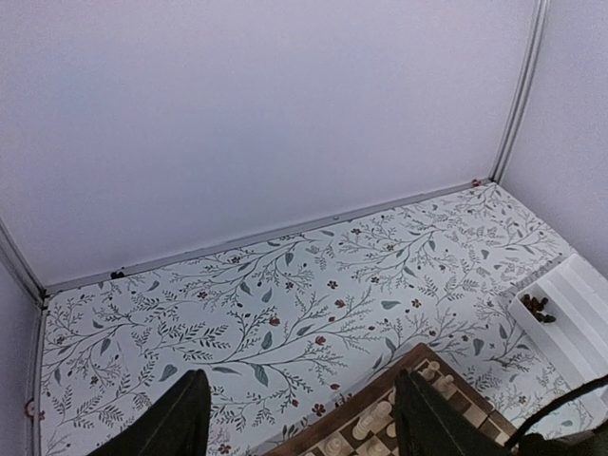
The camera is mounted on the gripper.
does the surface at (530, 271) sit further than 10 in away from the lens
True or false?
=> True
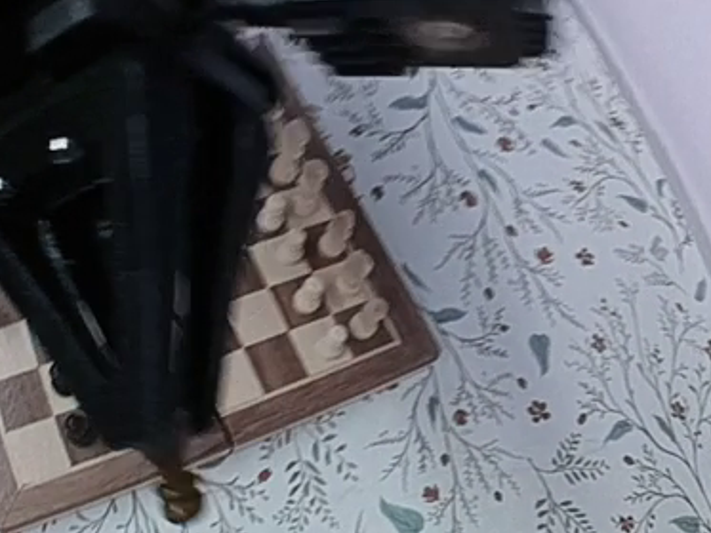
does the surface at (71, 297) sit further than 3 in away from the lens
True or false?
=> True
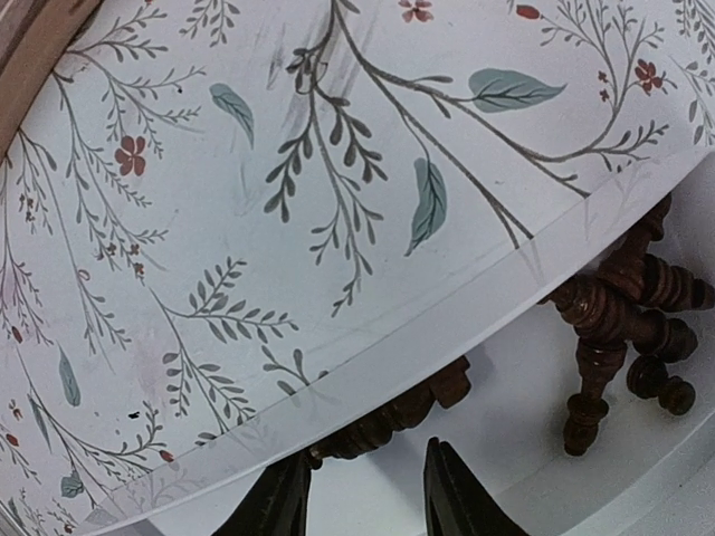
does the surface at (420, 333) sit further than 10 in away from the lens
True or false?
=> False
